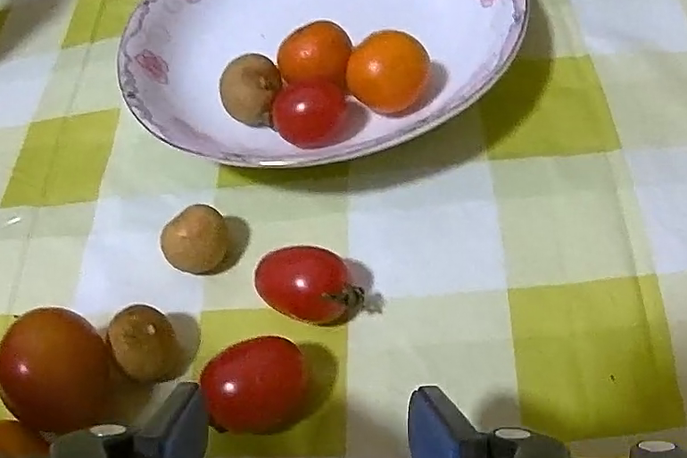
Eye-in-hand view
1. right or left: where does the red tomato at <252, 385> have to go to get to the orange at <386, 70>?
Right
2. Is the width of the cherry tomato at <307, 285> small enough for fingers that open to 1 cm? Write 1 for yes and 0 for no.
0
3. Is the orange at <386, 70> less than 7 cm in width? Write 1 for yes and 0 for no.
1
